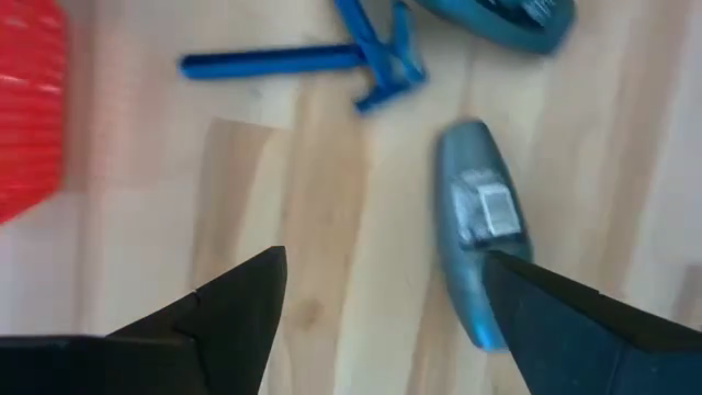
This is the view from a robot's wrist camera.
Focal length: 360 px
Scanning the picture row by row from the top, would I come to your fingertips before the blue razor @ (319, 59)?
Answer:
No
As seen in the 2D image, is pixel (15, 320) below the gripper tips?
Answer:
Yes
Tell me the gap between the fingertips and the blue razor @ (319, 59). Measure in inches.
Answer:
Approximately 4.5 inches
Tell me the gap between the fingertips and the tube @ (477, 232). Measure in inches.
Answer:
Approximately 3.3 inches
